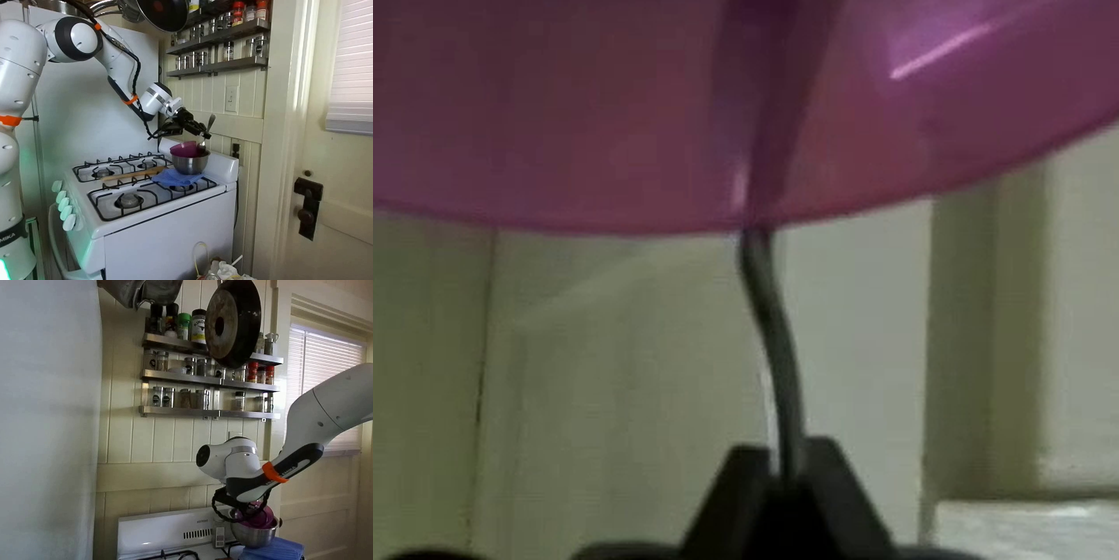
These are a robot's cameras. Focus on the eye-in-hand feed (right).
the surface at (997, 217) camera distance: 39.1 cm.
the surface at (960, 63) depth: 11.3 cm.
camera-to-surface at (818, 52) distance: 12.2 cm.
the surface at (850, 411) farther than the surface at (417, 88) by: 28.4 cm.
the surface at (705, 312) depth value: 85.2 cm.
the surface at (373, 76) camera distance: 12.3 cm.
